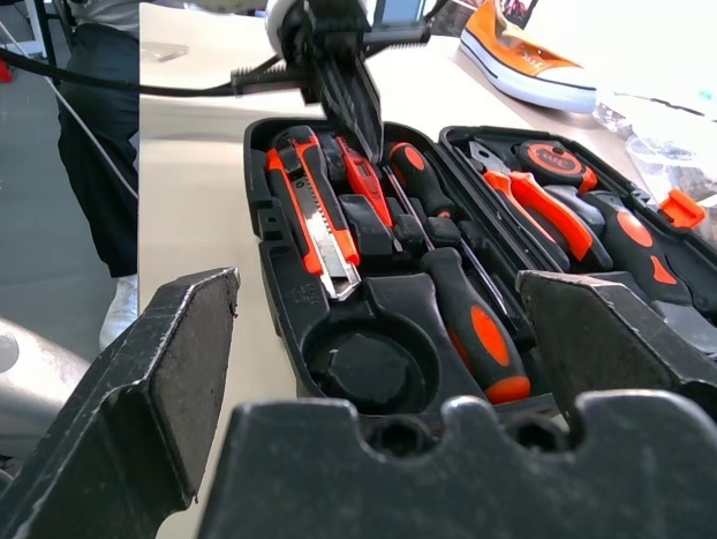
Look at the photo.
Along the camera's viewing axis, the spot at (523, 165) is 359 mm out.
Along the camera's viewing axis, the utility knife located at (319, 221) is 248 mm out.
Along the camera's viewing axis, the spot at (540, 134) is 394 mm out.
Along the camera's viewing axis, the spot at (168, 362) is 62 mm out.
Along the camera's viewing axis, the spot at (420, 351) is 208 mm out.
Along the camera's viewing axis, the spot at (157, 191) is 284 mm out.
